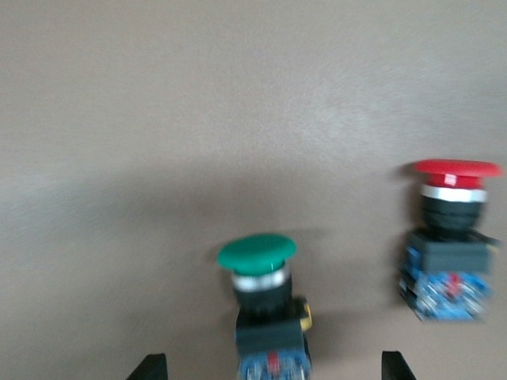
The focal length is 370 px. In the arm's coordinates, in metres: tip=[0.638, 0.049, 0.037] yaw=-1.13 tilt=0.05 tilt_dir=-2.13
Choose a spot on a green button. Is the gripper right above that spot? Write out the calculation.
Green button: pixel (269, 313)
Going straight down, the gripper lands at: (275, 343)
Offset right in the picture ≈ -0.003 m
Offset up in the picture ≈ 0.013 m
Picture right, in the arm's axes = (cos(yaw), sin(yaw)) = (cos(-1.13), sin(-1.13)) = (0.427, -0.904)
Picture up, in the arm's axes = (-sin(yaw), cos(yaw)) = (0.904, 0.427)
Move = offset right × picture right + offset up × picture up = -0.003 × (0.427, -0.904) + 0.013 × (0.904, 0.427) = (0.010, 0.008) m
Target = tip + move = (0.638, 0.049) + (0.010, 0.008) = (0.648, 0.057) m
Distance to move = √(0.010² + 0.008²) = 0.013 m
Lined up (within 0.02 m)? 0.013 < 0.02, so yes
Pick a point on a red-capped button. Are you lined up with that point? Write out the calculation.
Red-capped button: pixel (451, 240)
Going straight down, the gripper lands at: (275, 343)
Offset right in the picture ≈ 0.087 m
Offset up in the picture ≈ 0.049 m
Picture right, in the arm's axes = (cos(yaw), sin(yaw)) = (cos(-1.13), sin(-1.13)) = (0.427, -0.904)
Picture up, in the arm's axes = (-sin(yaw), cos(yaw)) = (0.904, 0.427)
Move = offset right × picture right + offset up × picture up = 0.087 × (0.427, -0.904) + 0.049 × (0.904, 0.427) = (0.081, -0.058) m
Target = tip + move = (0.638, 0.049) + (0.081, -0.058) = (0.719, -0.009) m
Distance to move = √(0.081² + (-0.058)²) = 0.100 m
Lined up (within 0.02 m)? 0.100 ≥ 0.02, so no
